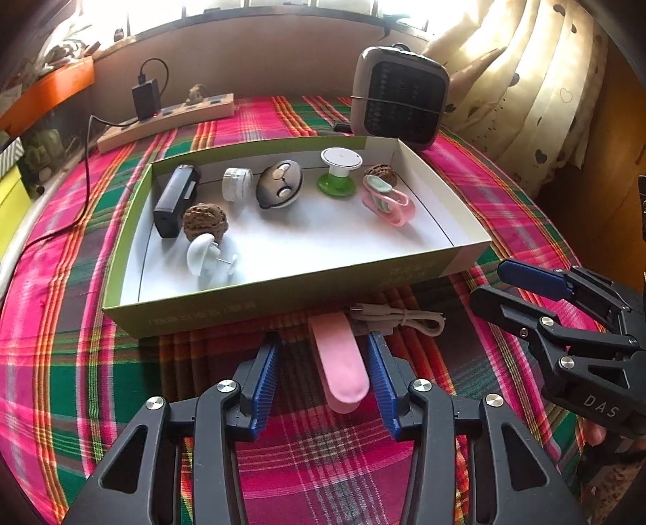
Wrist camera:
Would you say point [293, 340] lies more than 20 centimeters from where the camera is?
No.
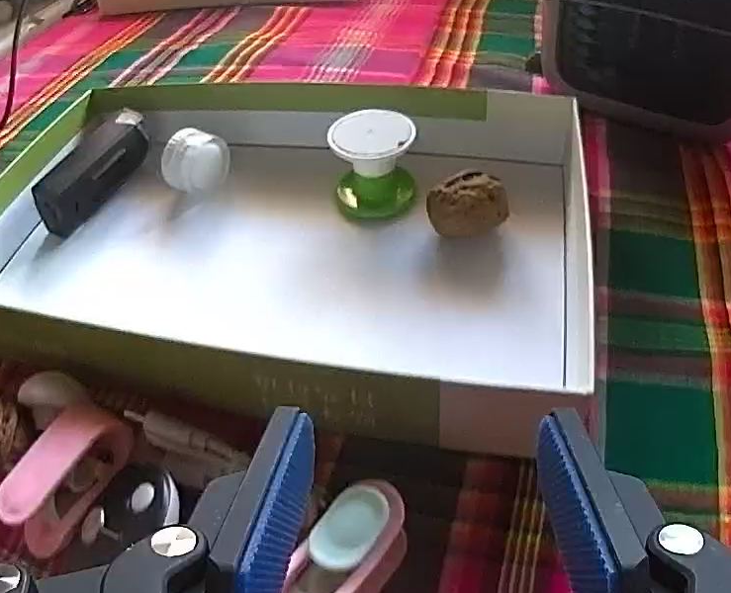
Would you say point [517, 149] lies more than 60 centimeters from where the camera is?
No.
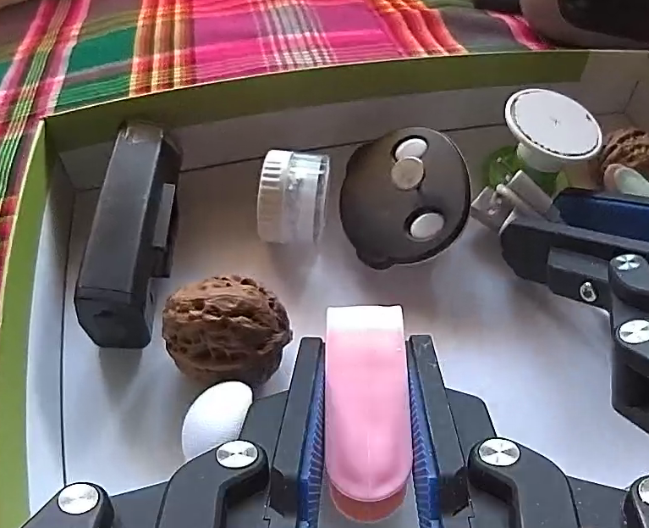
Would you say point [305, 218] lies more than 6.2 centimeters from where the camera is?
Yes.
